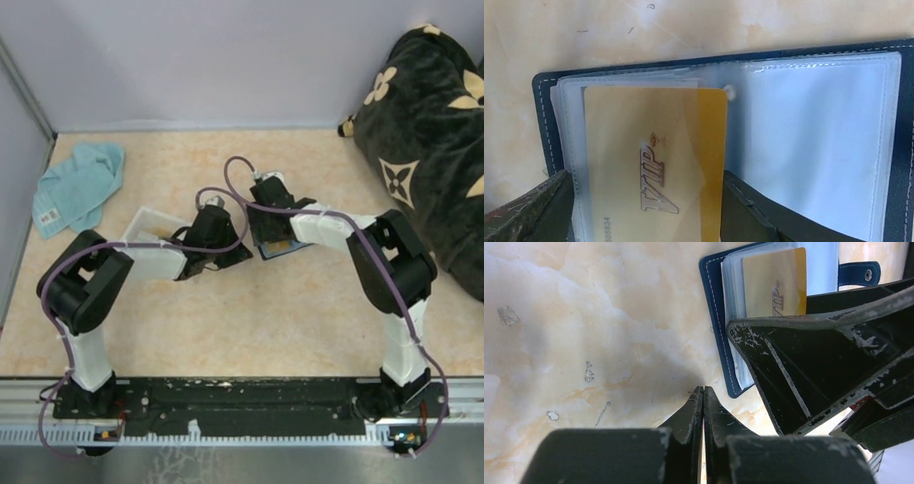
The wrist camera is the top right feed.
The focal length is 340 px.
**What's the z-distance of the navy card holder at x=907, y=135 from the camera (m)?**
0.147

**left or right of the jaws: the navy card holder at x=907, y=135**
right

